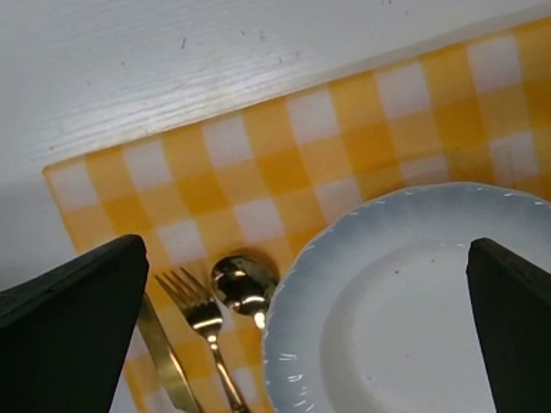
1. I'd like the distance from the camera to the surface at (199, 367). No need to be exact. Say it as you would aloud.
Fifteen inches
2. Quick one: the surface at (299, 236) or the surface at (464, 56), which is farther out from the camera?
The surface at (299, 236)
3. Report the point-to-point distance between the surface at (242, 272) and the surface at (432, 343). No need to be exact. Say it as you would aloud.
Five inches
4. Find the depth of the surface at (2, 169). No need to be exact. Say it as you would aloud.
Fourteen inches
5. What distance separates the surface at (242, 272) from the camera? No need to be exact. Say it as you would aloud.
Thirteen inches
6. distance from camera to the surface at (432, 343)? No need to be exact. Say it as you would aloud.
Thirteen inches
